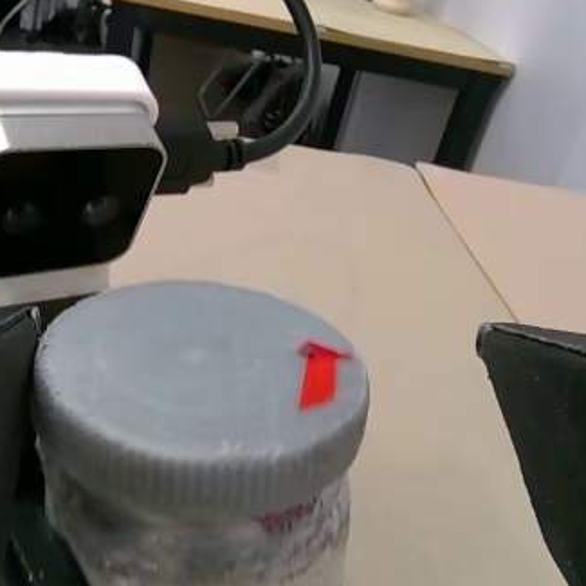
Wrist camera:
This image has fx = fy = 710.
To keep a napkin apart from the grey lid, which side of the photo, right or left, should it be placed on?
Right.
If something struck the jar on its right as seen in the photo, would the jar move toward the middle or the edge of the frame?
The edge.
